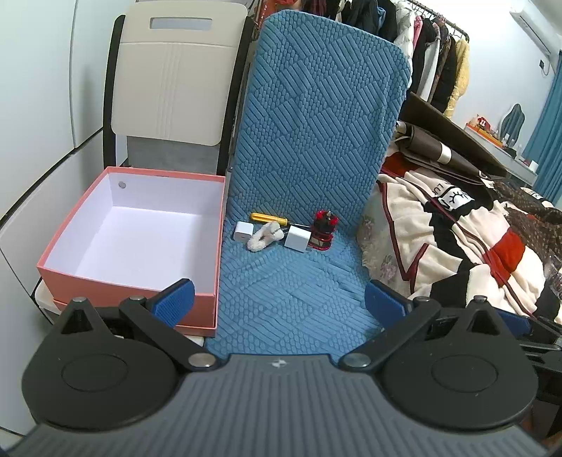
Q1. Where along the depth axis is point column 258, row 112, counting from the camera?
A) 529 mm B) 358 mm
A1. A)

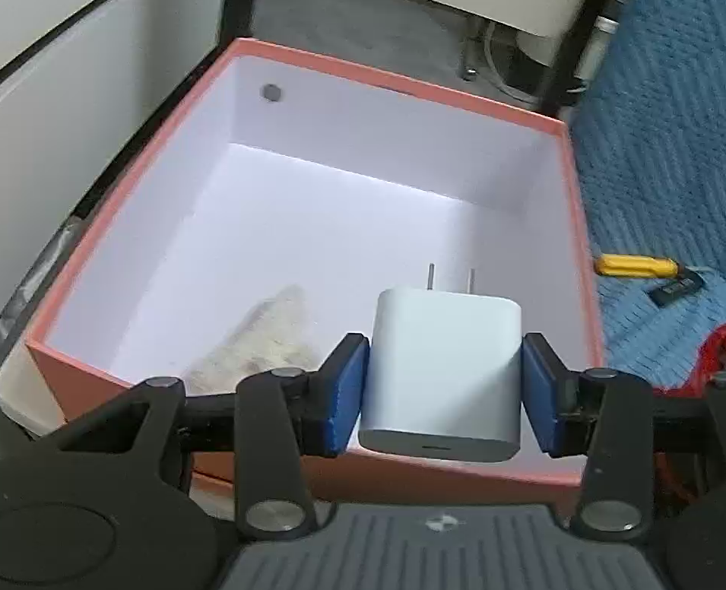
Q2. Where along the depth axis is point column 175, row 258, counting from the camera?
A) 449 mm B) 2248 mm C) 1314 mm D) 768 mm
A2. A)

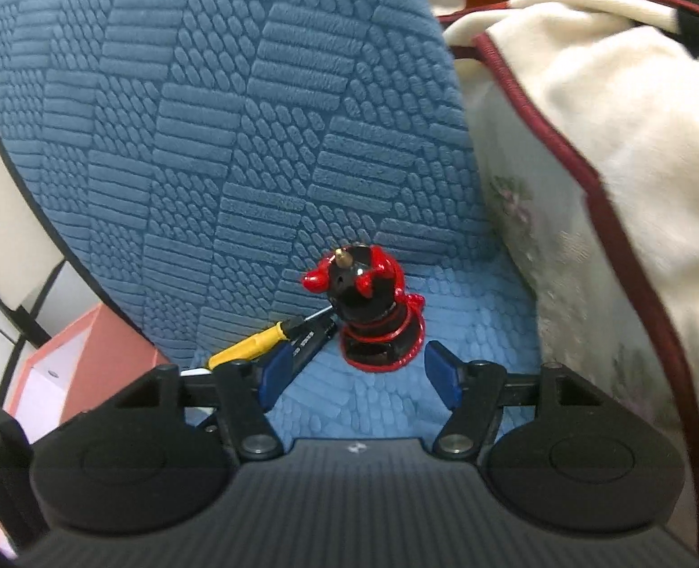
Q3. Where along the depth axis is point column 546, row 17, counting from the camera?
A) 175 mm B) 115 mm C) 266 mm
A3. B)

